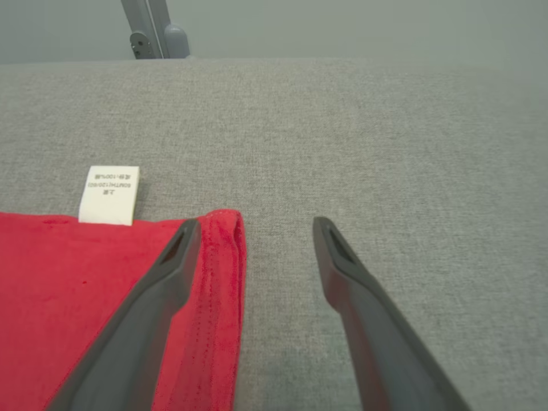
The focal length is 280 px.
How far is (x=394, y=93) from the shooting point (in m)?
0.217

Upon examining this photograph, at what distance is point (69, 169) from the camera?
0.498 ft

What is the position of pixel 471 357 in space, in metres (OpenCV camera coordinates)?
(0.087, 0.067, 0.129)

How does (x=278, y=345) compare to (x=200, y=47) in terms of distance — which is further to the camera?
(x=200, y=47)

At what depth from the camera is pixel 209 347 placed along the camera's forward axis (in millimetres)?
113

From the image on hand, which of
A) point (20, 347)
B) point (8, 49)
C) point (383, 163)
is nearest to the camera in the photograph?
point (20, 347)

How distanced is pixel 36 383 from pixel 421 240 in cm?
18.6

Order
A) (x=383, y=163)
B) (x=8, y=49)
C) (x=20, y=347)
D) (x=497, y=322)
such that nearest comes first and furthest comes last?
1. (x=20, y=347)
2. (x=497, y=322)
3. (x=383, y=163)
4. (x=8, y=49)

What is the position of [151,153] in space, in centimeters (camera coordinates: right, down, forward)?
(-7.4, -3.1, 16.3)

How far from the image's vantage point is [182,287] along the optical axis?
8.2 cm

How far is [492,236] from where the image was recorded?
0.162 metres

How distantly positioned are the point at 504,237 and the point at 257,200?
0.447 feet

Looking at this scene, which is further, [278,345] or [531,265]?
[531,265]

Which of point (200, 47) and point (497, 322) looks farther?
point (200, 47)

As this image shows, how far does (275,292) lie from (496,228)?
0.130m

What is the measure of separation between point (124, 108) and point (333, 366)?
0.642 feet

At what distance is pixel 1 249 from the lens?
0.120m

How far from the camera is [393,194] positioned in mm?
167

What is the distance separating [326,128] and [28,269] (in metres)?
0.183

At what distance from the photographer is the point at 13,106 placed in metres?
0.178

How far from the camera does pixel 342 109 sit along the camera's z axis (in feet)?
0.660

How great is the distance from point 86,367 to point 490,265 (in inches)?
7.05

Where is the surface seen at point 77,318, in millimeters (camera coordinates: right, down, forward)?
(-84, 49, 111)
